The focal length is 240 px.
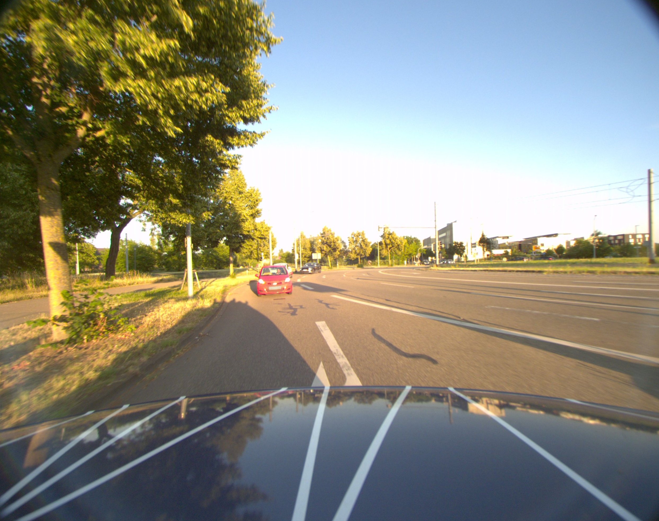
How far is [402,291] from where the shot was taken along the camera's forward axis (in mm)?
11616

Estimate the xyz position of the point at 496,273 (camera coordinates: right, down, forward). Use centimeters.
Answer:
(1235, 95, 1788)

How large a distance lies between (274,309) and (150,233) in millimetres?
22737

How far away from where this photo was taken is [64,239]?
13.2m

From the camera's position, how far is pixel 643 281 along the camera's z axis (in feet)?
36.3

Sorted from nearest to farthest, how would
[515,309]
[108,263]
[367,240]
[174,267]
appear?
[515,309] → [108,263] → [367,240] → [174,267]

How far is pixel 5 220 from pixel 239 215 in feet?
40.7

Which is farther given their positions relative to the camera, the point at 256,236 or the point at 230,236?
the point at 256,236

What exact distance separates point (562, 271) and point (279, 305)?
17.4m

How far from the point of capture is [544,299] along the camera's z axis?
8045 millimetres

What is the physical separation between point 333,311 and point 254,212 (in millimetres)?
18912

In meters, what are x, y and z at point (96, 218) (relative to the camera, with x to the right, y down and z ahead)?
(-7.16, -1.27, 7.34)

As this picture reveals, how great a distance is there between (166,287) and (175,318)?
13.4 metres

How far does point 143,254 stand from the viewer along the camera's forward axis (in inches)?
2197

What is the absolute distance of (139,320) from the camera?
7.13m

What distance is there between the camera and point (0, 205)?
11496mm

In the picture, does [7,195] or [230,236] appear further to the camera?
[230,236]

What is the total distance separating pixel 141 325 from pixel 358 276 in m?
18.0

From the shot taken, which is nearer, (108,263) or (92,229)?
(92,229)

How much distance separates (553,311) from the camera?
6525 mm

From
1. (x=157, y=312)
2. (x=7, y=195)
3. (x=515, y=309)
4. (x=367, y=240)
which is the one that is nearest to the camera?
(x=515, y=309)

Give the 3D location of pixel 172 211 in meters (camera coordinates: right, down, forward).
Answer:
(-5.33, -1.65, 8.12)

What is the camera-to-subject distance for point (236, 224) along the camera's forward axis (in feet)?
70.7
